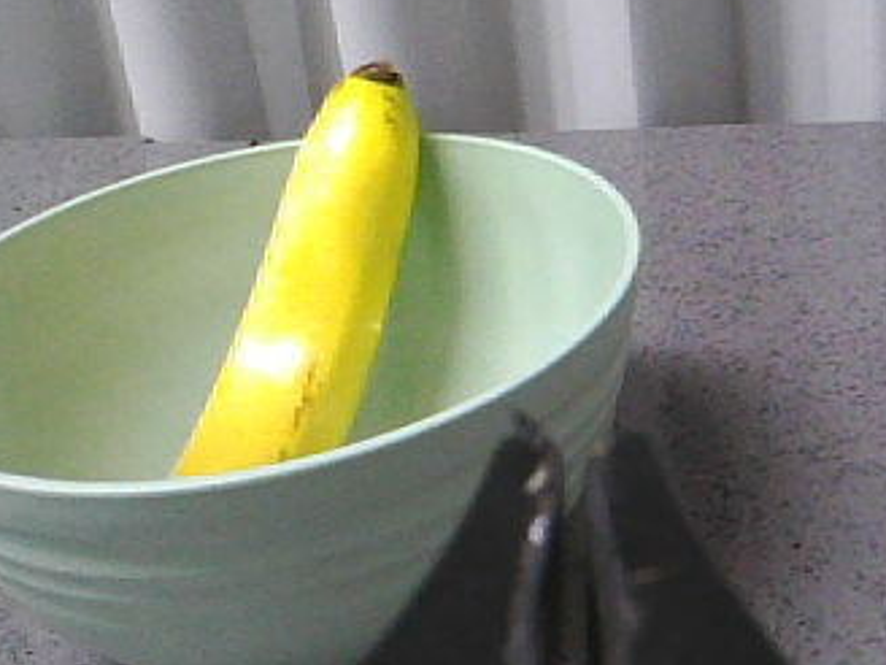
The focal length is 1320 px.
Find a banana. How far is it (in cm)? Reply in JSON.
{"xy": [295, 371], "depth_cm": 37.1}
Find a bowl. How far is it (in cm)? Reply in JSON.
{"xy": [44, 377], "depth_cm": 38.6}
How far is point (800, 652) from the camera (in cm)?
33.9
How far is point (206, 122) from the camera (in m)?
0.78
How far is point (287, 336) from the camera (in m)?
0.38
